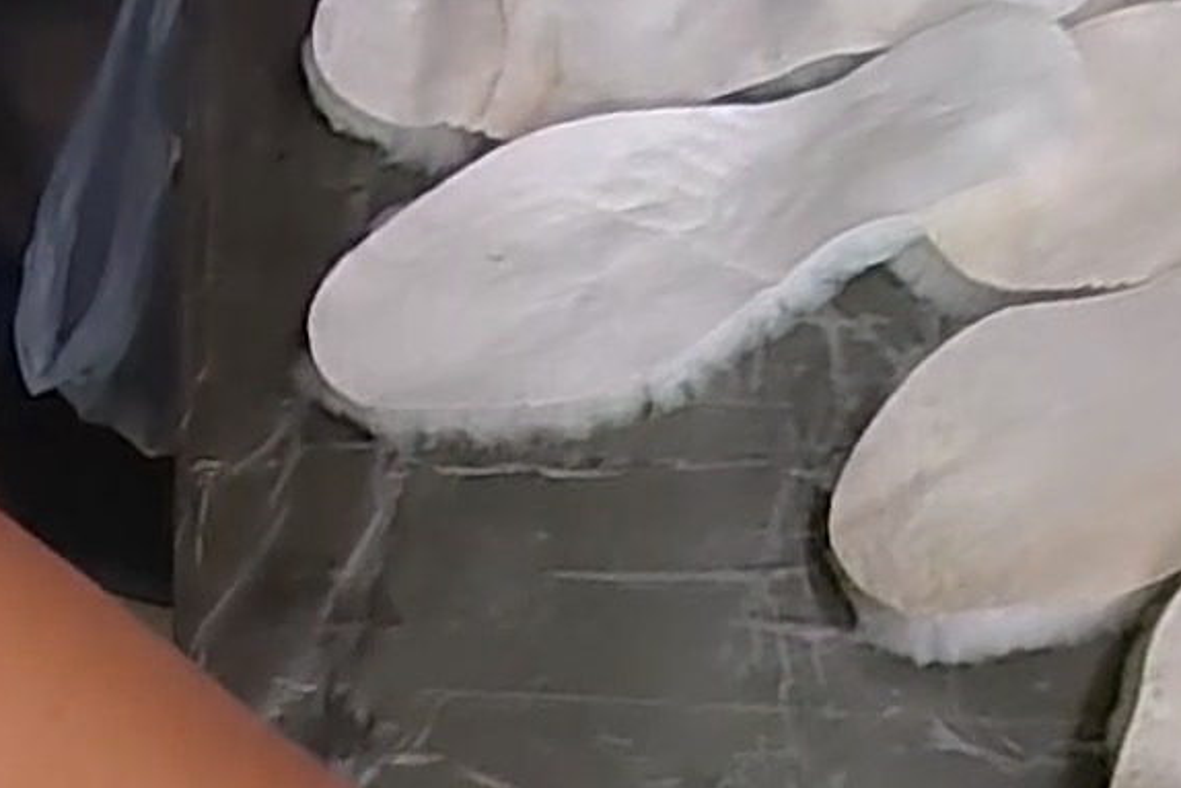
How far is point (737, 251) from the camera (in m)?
0.491
